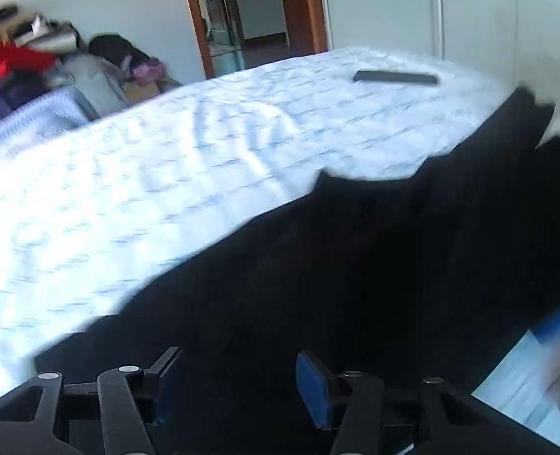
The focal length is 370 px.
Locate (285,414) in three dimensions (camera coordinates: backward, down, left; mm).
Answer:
(-178, 97, -5)

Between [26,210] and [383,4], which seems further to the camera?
[383,4]

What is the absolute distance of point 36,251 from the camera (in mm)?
342

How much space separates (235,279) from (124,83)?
82.97 inches

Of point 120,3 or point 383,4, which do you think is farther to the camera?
point 120,3

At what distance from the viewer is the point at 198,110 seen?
0.589 m

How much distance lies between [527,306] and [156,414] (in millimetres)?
241

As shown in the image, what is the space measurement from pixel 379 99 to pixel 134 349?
0.497 meters

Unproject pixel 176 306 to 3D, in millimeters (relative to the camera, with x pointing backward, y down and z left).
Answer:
(-251, 55, 73)

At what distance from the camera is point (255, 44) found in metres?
3.636

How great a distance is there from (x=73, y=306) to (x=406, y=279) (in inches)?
10.31

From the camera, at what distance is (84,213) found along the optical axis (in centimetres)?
38.6

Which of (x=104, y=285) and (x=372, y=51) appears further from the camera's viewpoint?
(x=372, y=51)

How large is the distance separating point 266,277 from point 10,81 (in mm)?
1873

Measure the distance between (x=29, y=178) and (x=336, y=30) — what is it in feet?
4.906

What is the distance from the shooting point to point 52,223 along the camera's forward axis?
0.381 metres

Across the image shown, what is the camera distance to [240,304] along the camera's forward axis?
246 mm

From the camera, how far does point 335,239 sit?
0.938 ft

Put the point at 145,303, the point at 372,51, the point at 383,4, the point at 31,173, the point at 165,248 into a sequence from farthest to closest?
the point at 383,4
the point at 372,51
the point at 31,173
the point at 165,248
the point at 145,303

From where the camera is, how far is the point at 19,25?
1471 millimetres

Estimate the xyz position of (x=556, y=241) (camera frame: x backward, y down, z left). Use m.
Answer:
(-0.251, 0.004, -0.236)

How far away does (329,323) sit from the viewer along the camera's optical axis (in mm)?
227

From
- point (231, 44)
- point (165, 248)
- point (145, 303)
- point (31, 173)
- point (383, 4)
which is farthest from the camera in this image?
point (231, 44)
